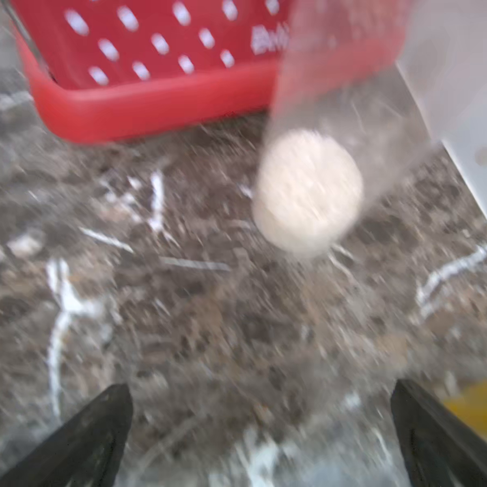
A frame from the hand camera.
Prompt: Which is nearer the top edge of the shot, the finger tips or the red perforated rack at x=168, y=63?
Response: The red perforated rack at x=168, y=63

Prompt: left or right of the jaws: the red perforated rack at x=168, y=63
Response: Left

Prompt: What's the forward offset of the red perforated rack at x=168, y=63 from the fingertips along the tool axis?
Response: Around 0.102 metres

